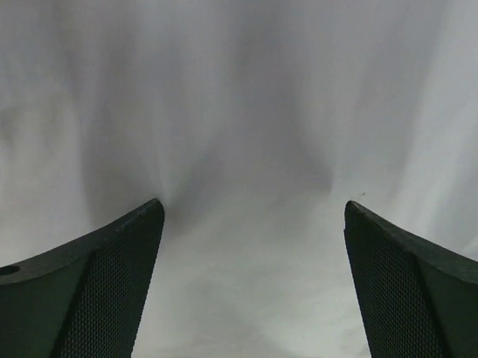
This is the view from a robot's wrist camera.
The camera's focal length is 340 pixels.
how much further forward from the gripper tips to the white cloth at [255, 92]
0.030 m
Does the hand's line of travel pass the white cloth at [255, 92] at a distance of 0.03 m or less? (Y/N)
N
